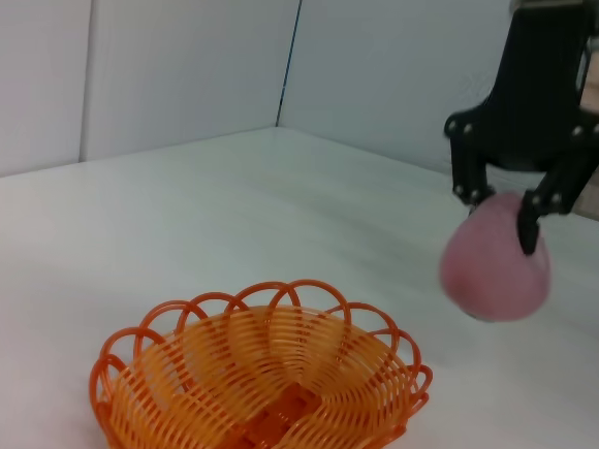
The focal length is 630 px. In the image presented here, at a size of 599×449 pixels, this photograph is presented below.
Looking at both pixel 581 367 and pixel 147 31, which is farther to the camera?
pixel 147 31

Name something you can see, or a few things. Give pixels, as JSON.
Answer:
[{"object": "peach", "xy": [496, 271]}]

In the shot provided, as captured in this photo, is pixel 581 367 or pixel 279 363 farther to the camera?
pixel 581 367

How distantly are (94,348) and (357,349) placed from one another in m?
0.136

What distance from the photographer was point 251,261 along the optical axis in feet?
1.489

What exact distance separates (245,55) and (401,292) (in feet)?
1.308

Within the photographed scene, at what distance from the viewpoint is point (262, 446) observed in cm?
27.4

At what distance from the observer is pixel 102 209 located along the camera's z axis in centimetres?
49.1

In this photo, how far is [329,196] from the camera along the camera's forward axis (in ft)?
2.066

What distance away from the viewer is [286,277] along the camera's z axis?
1.448 ft

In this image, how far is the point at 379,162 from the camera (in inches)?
31.14

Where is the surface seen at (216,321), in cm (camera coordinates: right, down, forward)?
(-4.2, 4.9, 31.5)

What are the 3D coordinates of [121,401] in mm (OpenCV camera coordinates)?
(-72, 71, 255)

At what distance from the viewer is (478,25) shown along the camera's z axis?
73.8 cm

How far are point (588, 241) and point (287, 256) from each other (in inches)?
13.63

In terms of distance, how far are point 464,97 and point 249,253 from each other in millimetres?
420

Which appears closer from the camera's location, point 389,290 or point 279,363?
point 279,363

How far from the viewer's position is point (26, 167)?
0.524 meters
